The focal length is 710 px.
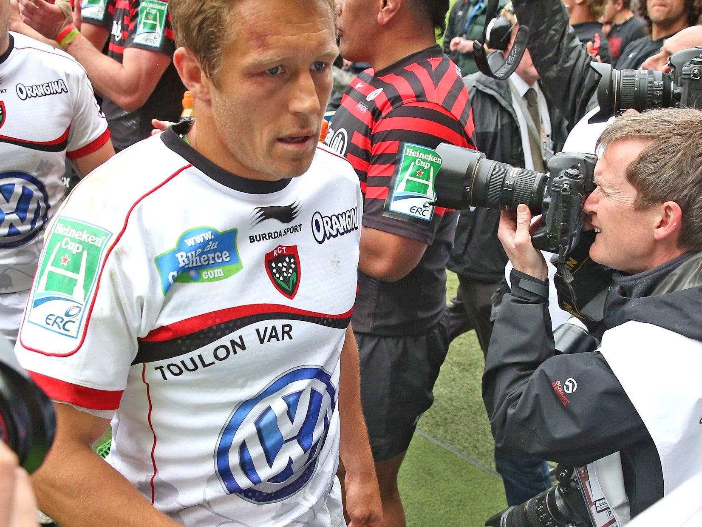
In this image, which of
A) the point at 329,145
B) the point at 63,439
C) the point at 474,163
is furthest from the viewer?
the point at 329,145

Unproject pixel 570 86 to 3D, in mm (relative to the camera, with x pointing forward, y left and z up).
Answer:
(3168, -971, 783)

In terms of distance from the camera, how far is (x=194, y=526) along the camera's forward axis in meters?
1.37

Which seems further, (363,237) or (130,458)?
(363,237)

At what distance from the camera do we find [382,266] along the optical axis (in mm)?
2169

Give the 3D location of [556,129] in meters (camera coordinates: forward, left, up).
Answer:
(3.52, -1.01, 0.66)

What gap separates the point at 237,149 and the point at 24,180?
5.16 feet

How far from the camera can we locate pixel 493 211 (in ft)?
10.7

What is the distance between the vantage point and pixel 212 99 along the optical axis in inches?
52.2

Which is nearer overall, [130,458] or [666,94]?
[130,458]

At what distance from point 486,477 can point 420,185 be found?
174 cm

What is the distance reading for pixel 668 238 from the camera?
1.66 m

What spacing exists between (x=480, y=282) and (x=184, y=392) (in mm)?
2149

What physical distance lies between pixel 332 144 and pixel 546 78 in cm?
129

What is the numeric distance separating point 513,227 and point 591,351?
16.7 inches

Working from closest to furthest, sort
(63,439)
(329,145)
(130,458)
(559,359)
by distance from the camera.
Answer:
(63,439) < (130,458) < (559,359) < (329,145)

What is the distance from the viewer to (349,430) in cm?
175

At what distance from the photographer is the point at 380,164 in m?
2.19

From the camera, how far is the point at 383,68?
2.39 meters

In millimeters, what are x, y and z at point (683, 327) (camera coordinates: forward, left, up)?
(1493, -688, -132)

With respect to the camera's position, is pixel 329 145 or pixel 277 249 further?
pixel 329 145

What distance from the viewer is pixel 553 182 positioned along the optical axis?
5.94 feet

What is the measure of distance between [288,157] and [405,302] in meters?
1.09
